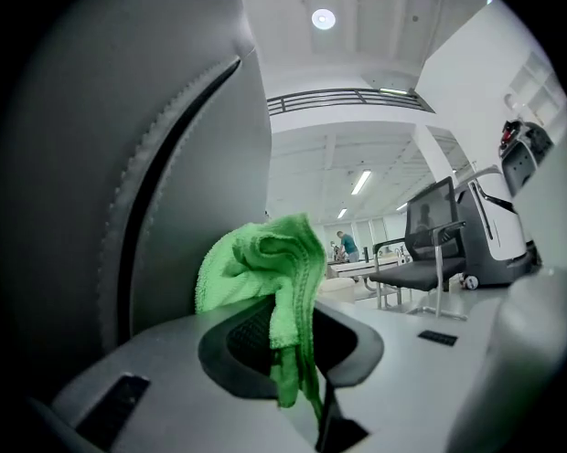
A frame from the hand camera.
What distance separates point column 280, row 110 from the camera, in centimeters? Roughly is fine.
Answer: Approximately 220 cm
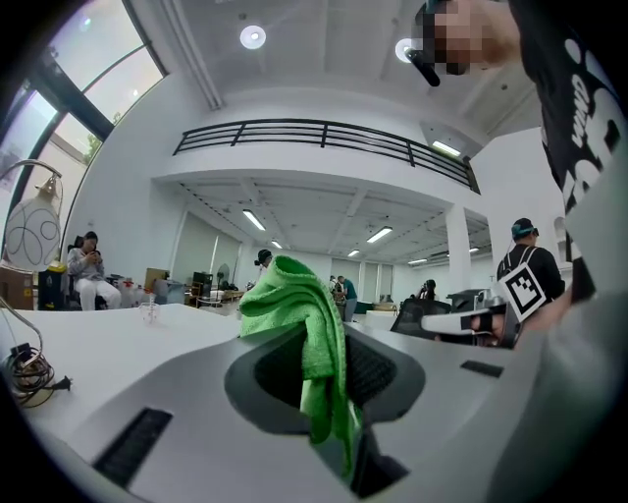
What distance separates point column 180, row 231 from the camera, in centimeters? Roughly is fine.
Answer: Approximately 287 cm
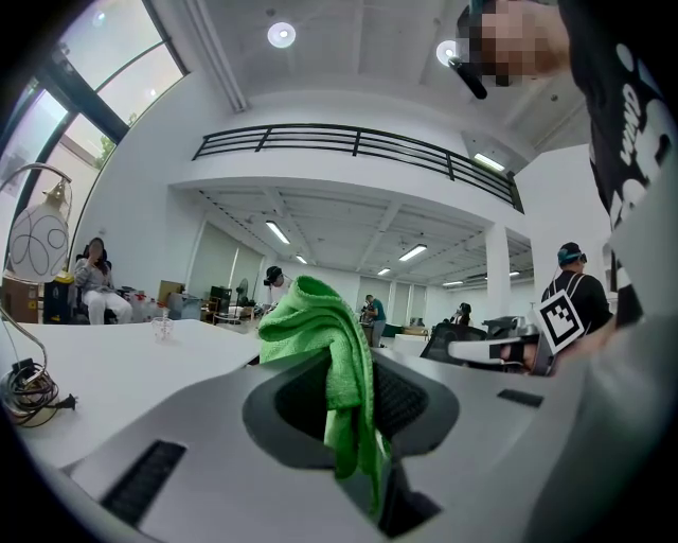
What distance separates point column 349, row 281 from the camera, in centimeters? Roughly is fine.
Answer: Approximately 572 cm
